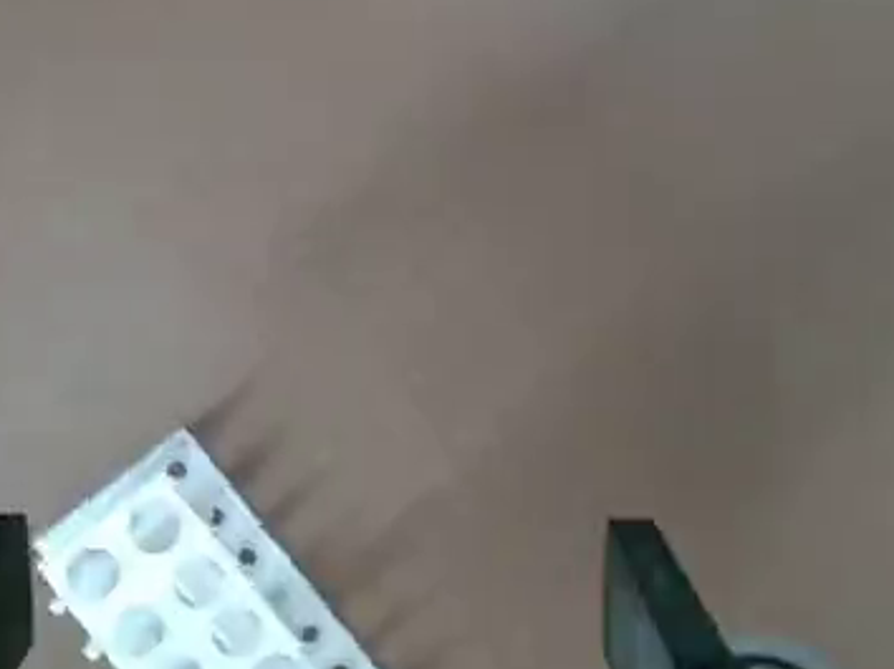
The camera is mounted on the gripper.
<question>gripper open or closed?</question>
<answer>Open</answer>
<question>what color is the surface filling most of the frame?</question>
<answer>It's a brownish grey.</answer>
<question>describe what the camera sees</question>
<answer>A white rack with round holes sits at the lower left on a plain, blurry brownish surface, with dark gripper fingers at the bottom edges.</answer>
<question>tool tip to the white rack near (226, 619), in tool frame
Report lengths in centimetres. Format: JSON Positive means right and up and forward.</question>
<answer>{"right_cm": -6.4, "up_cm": -16.8, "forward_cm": 26.7}</answer>
